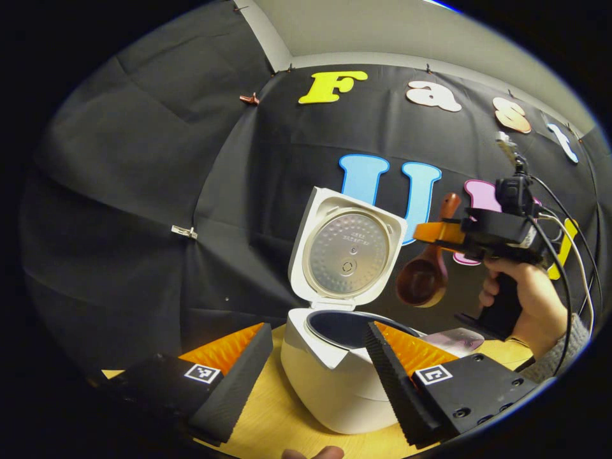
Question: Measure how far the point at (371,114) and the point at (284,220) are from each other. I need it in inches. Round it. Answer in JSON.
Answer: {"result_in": 23}

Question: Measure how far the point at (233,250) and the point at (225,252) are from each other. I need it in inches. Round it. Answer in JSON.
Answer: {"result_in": 1}

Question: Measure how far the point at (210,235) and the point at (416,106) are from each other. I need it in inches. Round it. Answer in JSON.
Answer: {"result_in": 38}

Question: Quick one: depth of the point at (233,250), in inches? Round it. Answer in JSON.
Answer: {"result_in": 27}

